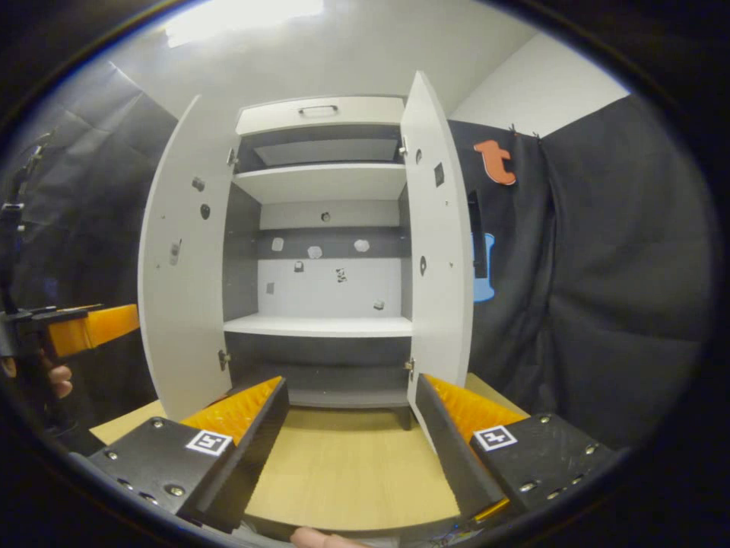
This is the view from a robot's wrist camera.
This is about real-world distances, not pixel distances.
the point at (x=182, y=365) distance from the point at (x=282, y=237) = 0.595 m
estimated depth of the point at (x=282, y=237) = 0.806 m
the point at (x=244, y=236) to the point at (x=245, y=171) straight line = 0.226 m
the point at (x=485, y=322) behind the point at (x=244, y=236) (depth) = 0.216 m
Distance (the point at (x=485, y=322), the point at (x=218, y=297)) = 0.937 m
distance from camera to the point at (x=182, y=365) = 0.315 m
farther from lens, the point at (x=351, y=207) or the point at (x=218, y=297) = The point at (x=351, y=207)
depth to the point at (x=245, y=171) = 0.590 m
